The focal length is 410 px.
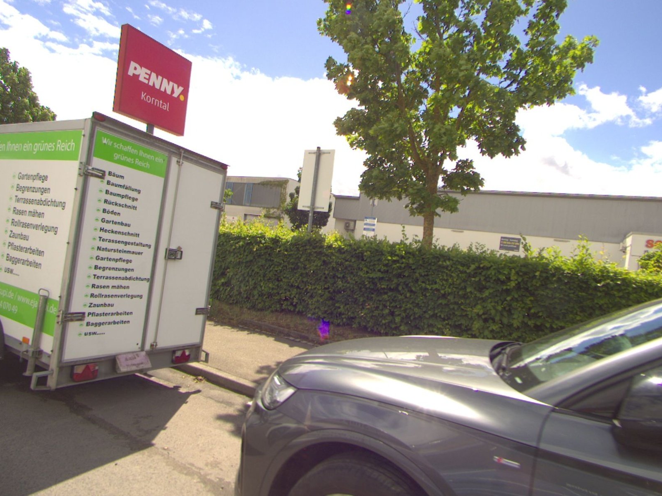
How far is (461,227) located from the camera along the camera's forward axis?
40.6 m

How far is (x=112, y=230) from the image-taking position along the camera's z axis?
3.28 m

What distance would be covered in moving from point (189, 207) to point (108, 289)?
1.08m

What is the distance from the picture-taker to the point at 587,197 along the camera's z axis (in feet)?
117

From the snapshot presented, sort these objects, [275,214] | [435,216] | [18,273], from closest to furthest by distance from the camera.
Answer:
[18,273] < [435,216] < [275,214]

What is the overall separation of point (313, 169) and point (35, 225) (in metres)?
5.67

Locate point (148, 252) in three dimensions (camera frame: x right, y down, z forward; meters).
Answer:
(-1.63, 0.04, 3.59)

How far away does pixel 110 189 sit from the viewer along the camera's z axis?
10.6 feet

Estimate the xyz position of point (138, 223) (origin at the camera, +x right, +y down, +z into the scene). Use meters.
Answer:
(-1.67, -0.20, 3.50)

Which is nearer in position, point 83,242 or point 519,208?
point 83,242

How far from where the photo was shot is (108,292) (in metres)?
3.28

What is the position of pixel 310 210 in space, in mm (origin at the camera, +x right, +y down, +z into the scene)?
(-429, -739, 8395)

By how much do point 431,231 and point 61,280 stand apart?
5354 millimetres

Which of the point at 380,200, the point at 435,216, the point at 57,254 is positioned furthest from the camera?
the point at 380,200

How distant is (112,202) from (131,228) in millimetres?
267

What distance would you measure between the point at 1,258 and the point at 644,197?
41.3m

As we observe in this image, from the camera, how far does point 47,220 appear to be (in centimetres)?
318

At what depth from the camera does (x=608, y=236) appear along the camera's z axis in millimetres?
34770

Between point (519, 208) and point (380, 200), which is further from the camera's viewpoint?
point (519, 208)

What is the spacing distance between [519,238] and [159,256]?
39.2 meters

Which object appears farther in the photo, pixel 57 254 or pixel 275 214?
pixel 275 214

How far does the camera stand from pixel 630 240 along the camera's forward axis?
30833 mm

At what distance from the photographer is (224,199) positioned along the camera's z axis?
4.32m
